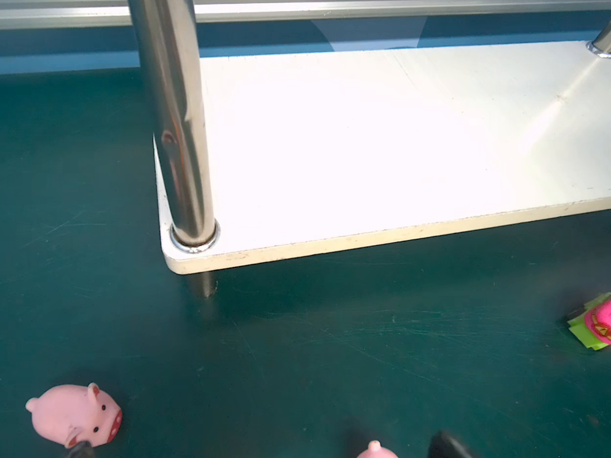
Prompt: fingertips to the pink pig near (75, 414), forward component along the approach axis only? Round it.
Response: around 7 cm

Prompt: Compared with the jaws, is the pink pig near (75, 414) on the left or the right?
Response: left

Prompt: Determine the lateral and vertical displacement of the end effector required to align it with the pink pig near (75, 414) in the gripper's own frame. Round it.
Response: left 10 cm / down 7 cm

